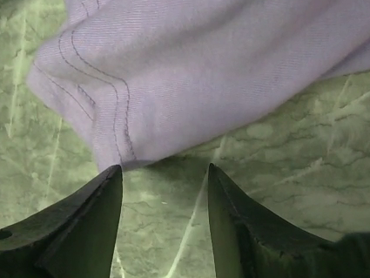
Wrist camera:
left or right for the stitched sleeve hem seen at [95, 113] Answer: left
